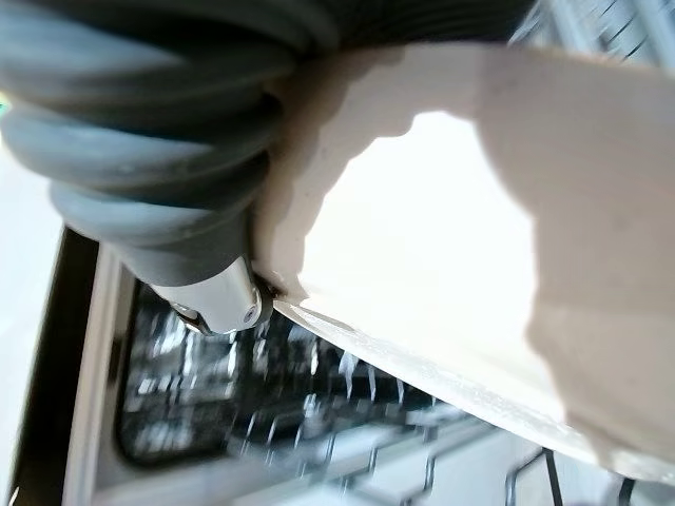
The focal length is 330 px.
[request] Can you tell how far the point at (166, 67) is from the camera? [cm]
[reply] ~3.8cm
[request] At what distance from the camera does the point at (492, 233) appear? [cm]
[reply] ~6.4cm
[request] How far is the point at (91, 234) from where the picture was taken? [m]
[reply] ~0.067m
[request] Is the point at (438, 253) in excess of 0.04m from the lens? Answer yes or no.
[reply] yes
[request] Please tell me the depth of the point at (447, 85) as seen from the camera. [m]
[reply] ~0.057m
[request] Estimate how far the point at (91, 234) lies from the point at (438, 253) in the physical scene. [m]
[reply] ~0.071m
